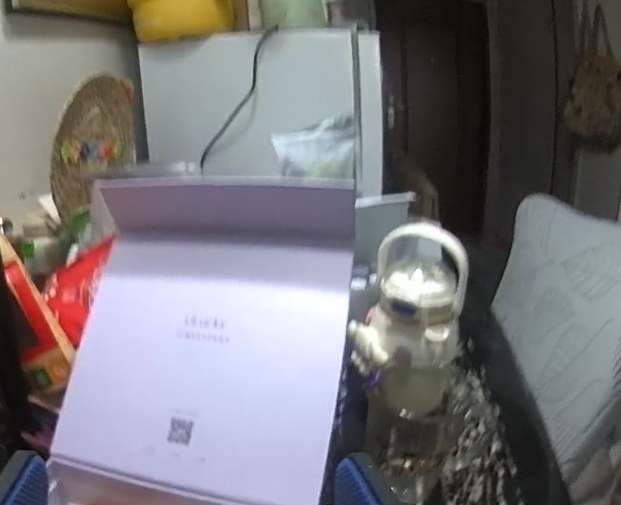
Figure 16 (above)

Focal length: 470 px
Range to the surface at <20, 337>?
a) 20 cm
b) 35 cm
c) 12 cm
b)
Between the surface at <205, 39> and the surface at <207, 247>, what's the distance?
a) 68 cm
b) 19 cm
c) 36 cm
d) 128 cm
a)
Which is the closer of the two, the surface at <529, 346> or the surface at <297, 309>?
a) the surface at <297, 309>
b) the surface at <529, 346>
a)
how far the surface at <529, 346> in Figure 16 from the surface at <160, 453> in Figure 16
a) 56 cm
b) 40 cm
a)
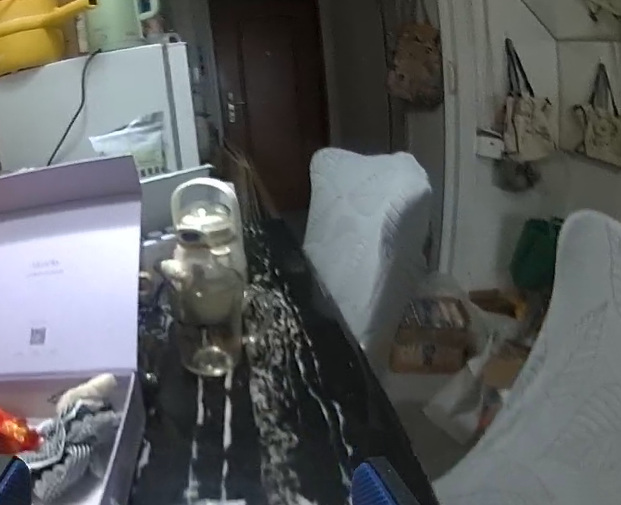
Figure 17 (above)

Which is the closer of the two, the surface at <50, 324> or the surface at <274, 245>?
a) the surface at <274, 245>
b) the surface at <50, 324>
b)
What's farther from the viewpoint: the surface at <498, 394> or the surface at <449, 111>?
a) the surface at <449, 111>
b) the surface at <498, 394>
a)
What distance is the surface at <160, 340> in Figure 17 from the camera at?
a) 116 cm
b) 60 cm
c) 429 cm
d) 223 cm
b)
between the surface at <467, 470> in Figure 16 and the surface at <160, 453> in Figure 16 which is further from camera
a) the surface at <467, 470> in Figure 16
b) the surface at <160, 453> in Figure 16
a)
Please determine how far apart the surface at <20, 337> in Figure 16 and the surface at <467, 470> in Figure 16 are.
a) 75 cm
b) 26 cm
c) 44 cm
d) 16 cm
c)
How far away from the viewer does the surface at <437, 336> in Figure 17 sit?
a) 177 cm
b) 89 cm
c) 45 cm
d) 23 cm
a)
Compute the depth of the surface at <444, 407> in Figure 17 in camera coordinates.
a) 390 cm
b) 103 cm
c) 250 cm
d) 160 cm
d)
